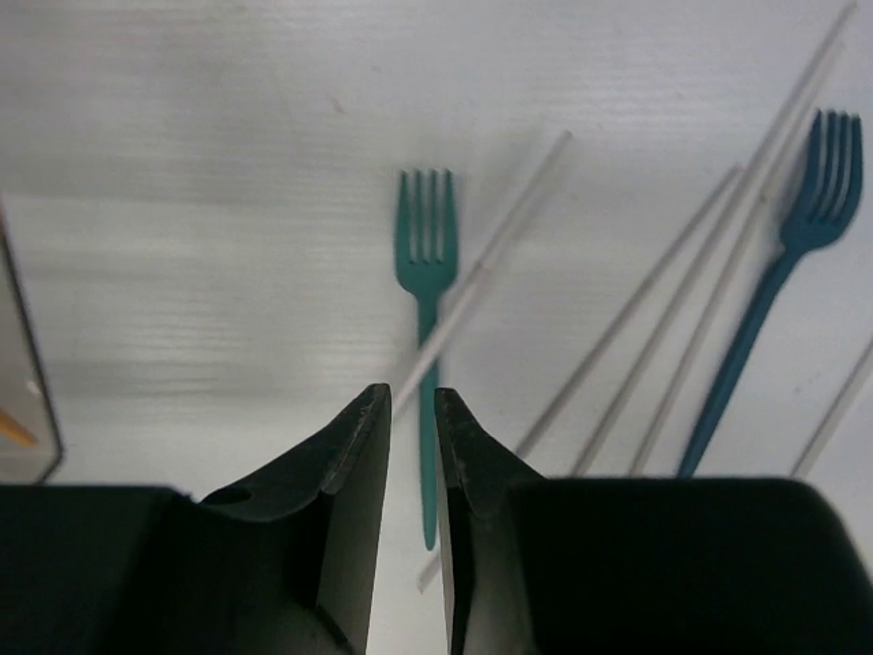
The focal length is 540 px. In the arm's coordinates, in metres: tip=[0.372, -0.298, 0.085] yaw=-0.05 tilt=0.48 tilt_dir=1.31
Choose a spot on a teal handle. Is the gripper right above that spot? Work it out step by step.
Teal handle: pixel (428, 307)
Where the gripper would land: (400, 317)
Gap right in the picture: about 0.011 m
Gap up in the picture: about 0.004 m
Picture right, in the arm's axes = (cos(yaw), sin(yaw)) = (cos(-0.05), sin(-0.05)) = (0.999, -0.050)
Picture up, in the arm's axes = (-sin(yaw), cos(yaw)) = (0.050, 0.999)
Move = gap right * picture right + gap up * picture up = 0.011 * (0.999, -0.050) + 0.004 * (0.050, 0.999) = (0.011, 0.003) m
Goal = tip + move = (0.372, -0.298) + (0.011, 0.003) = (0.383, -0.295) m
Distance to move = sqrt(0.011^2 + 0.003^2) = 0.011 m
Lined up (within 0.02 m)? 0.011 < 0.02, so yes
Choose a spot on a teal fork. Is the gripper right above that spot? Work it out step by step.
Teal fork: pixel (426, 239)
Where the gripper would land: (400, 317)
Gap right in the picture: about 0.009 m
Gap up in the picture: about 0.031 m
Picture right, in the arm's axes = (cos(yaw), sin(yaw)) = (cos(-0.05), sin(-0.05)) = (0.999, -0.050)
Picture up, in the arm's axes = (-sin(yaw), cos(yaw)) = (0.050, 0.999)
Move = gap right * picture right + gap up * picture up = 0.009 * (0.999, -0.050) + 0.031 * (0.050, 0.999) = (0.011, 0.031) m
Goal = tip + move = (0.372, -0.298) + (0.011, 0.031) = (0.383, -0.267) m
Distance to move = sqrt(0.011^2 + 0.031^2) = 0.033 m
Lined up (within 0.02 m)? 0.033 >= 0.02, so no
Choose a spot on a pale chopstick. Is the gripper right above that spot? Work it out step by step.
Pale chopstick: pixel (520, 212)
Where the gripper would land: (400, 317)
Gap right in the picture: about 0.043 m
Gap up in the picture: about 0.039 m
Picture right, in the arm's axes = (cos(yaw), sin(yaw)) = (cos(-0.05), sin(-0.05)) = (0.999, -0.050)
Picture up, in the arm's axes = (-sin(yaw), cos(yaw)) = (0.050, 0.999)
Move = gap right * picture right + gap up * picture up = 0.043 * (0.999, -0.050) + 0.039 * (0.050, 0.999) = (0.045, 0.037) m
Goal = tip + move = (0.372, -0.298) + (0.045, 0.037) = (0.417, -0.261) m
Distance to move = sqrt(0.045^2 + 0.037^2) = 0.058 m
Lined up (within 0.02 m)? 0.058 >= 0.02, so no
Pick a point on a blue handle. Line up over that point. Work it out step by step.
Blue handle: pixel (780, 269)
Where the gripper would land: (400, 317)
Gap right in the picture: about 0.143 m
Gap up in the picture: about 0.019 m
Picture right, in the arm's axes = (cos(yaw), sin(yaw)) = (cos(-0.05), sin(-0.05)) = (0.999, -0.050)
Picture up, in the arm's axes = (-sin(yaw), cos(yaw)) = (0.050, 0.999)
Move = gap right * picture right + gap up * picture up = 0.143 * (0.999, -0.050) + 0.019 * (0.050, 0.999) = (0.144, 0.012) m
Goal = tip + move = (0.372, -0.298) + (0.144, 0.012) = (0.516, -0.286) m
Distance to move = sqrt(0.144^2 + 0.012^2) = 0.144 m
Lined up already (within 0.02 m)? 0.144 >= 0.02, so no
